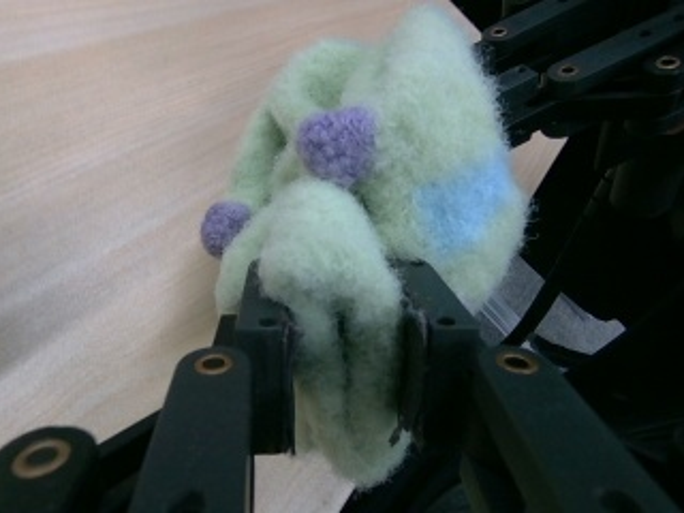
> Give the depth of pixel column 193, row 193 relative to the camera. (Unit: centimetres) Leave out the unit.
17.0
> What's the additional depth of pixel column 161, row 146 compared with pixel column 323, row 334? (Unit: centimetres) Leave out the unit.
9.0
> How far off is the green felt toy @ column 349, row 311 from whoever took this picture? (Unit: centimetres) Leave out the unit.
8.1
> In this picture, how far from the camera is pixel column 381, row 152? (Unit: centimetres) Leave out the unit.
8.9
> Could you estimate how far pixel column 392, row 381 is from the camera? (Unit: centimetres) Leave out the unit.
8.6
